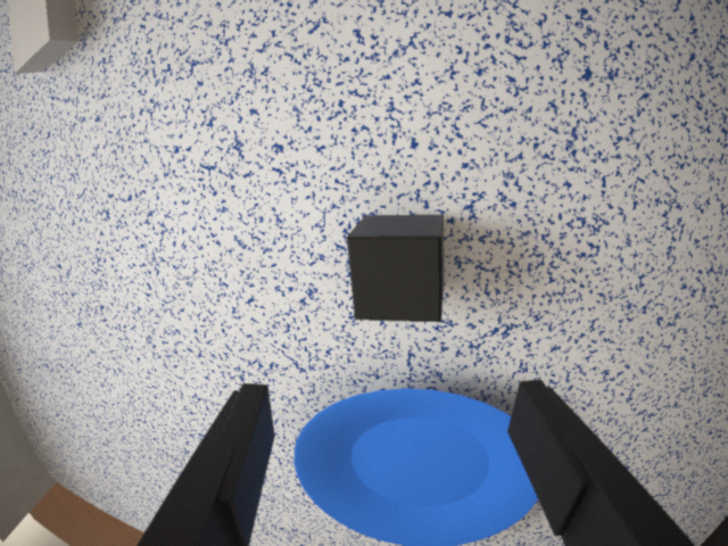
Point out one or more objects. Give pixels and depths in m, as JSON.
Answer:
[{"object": "cube", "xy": [397, 267], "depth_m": 0.180}, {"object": "plate", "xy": [414, 468], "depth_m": 0.279}]

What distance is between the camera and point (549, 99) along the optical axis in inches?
6.86

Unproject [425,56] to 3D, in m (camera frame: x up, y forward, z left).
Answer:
(0.108, 0.180, -0.031)

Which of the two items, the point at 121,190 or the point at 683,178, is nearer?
the point at 683,178

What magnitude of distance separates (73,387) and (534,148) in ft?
1.598

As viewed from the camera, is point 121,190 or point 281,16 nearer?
point 281,16

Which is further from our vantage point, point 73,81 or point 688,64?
point 73,81

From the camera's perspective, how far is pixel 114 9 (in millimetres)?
197

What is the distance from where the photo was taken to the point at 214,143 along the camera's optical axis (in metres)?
0.220

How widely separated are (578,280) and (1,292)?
0.563m

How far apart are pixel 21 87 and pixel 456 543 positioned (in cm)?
54.4

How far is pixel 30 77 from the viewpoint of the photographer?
229mm

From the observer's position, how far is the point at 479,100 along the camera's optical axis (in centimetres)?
18.3

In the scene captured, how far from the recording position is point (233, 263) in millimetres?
248

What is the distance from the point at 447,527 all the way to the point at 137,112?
1.290 ft

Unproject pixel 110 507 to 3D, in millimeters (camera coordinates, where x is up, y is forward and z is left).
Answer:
(-373, 477, 404)

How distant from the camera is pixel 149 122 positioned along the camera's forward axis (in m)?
0.223

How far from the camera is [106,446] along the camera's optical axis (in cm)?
39.0
